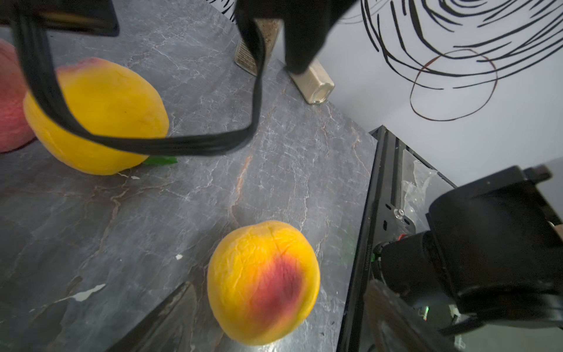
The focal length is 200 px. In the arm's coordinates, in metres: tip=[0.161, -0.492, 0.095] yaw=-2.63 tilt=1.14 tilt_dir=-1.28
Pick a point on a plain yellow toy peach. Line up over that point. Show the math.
Plain yellow toy peach: at (262, 274)
Spot straight below the gripper: (265, 294)
Error right in the picture ≈ -0.002 m
Error up in the picture ≈ 0.009 m
Picture right, in the arm's axes = (cos(yaw), sin(yaw)) = (cos(-2.63), sin(-2.63)) = (-0.872, -0.490)
Picture up, in the arm's axes = (-sin(yaw), cos(yaw)) = (0.490, -0.872)
Move = error right * picture right + error up * picture up = -0.002 * (-0.872, -0.490) + 0.009 * (0.490, -0.872) = (0.006, -0.007) m
Target = tip + move = (0.161, -0.492) + (0.006, -0.007) = (0.167, -0.499) m
Distance to move = sqrt(0.006^2 + (-0.007)^2) = 0.009 m
Lined up already (within 0.02 m)? 0.009 < 0.02, so yes
